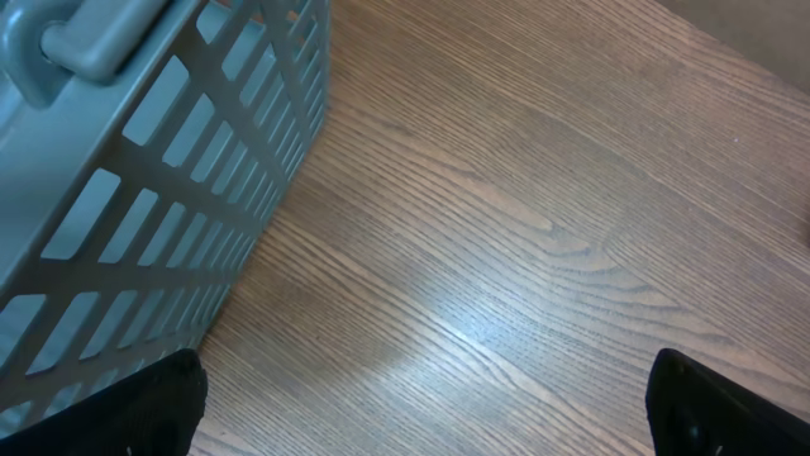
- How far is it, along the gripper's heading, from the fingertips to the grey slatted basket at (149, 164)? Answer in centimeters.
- 4 centimeters
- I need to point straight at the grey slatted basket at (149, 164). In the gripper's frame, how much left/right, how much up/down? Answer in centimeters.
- left 7 centimeters, up 4 centimeters
